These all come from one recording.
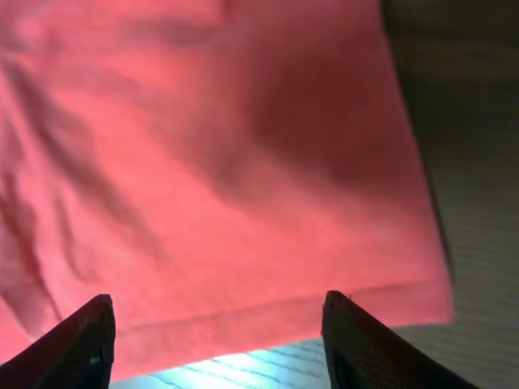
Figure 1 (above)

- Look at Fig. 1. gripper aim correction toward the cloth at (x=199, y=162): Left: 0.9 centimeters, up: 1.5 centimeters.
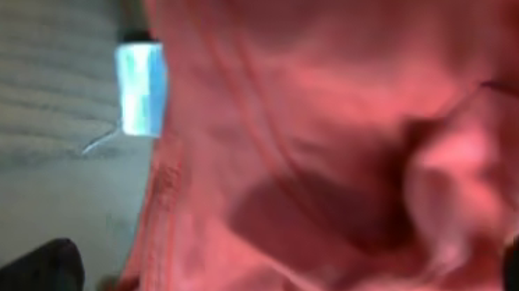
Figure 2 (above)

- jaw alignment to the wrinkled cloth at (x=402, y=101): Right: 3.3 centimeters, up: 1.2 centimeters.
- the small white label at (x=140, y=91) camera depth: 14.9 centimeters.
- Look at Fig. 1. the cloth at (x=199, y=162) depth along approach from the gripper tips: 8.7 centimeters.
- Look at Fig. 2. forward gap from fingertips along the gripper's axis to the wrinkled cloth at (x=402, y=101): 5.1 centimeters.
